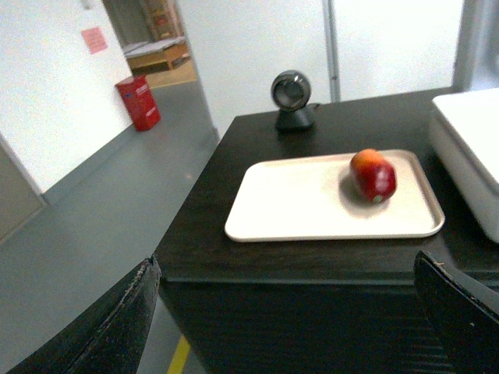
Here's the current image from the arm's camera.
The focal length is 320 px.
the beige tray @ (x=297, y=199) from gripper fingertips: 43.0 centimeters
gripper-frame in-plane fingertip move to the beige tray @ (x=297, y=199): right by 6.1 centimeters, then down by 20.5 centimeters
